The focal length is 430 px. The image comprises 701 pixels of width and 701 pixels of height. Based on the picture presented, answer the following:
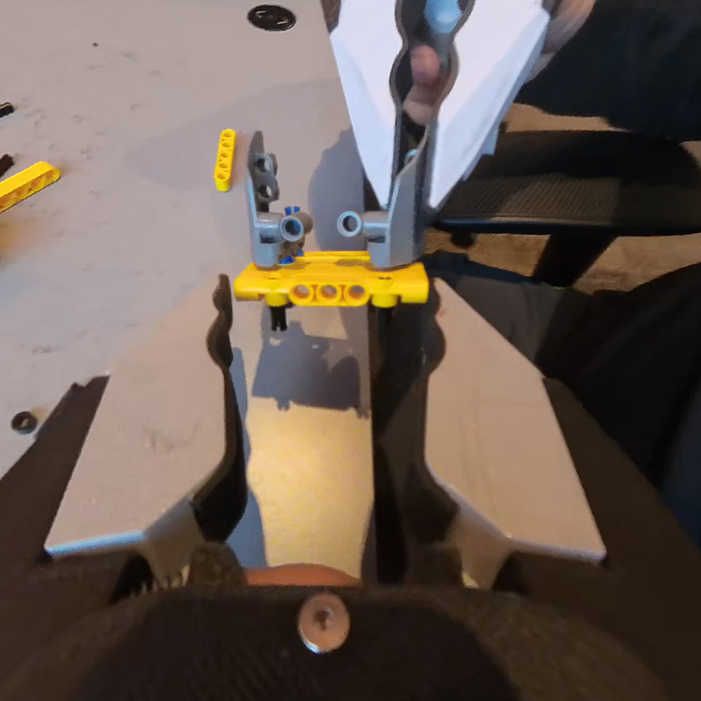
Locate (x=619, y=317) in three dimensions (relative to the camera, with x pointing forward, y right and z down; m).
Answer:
(0.272, 0.162, -0.022)

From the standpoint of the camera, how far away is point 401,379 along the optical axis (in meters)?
0.201

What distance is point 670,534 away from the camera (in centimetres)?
6.7

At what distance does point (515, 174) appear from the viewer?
1.013 feet

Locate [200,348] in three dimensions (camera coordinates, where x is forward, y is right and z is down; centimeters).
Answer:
(9.7, -3.4, -0.1)

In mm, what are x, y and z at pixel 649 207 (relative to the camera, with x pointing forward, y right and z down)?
(318, 214, -106)

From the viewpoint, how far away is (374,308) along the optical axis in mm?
211

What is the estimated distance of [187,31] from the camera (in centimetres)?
27.5

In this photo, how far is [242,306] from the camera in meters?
0.193

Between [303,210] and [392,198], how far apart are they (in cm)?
11.2

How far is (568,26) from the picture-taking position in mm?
209

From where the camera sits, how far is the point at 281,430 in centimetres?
17.3

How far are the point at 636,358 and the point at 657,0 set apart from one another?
19.5 cm

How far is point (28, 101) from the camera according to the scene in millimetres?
228

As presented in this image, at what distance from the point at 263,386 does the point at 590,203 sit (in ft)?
0.882

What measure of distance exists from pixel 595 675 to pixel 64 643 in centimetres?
5.7

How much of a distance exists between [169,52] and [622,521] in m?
0.333
